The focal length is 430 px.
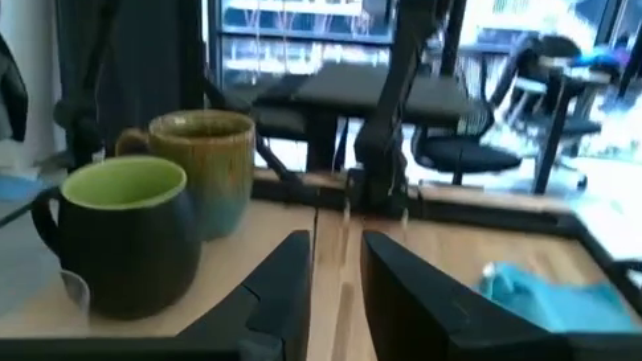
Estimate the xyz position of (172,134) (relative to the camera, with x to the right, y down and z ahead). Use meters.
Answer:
(-0.146, -0.045, 0.415)

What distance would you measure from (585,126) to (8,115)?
3.988 m

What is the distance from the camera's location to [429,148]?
270.3cm

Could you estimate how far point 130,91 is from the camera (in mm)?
3071

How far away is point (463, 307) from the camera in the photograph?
68 mm

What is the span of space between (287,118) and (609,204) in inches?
115.26

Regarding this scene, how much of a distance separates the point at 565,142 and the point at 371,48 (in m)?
1.736

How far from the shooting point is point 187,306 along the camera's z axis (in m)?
0.343

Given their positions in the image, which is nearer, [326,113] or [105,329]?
[105,329]

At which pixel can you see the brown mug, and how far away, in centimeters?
[203, 161], 37.4 centimeters

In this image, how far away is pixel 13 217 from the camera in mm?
2468

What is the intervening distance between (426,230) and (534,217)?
227mm

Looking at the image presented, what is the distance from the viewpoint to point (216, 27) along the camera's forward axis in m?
3.966

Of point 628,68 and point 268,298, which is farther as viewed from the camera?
point 628,68

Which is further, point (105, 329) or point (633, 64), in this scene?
point (633, 64)

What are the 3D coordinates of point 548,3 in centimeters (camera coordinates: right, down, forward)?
(186.6, -145.8, 358.3)

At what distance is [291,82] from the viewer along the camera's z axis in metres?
1.416

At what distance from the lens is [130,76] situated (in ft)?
9.944

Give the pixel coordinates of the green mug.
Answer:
[126, 233]
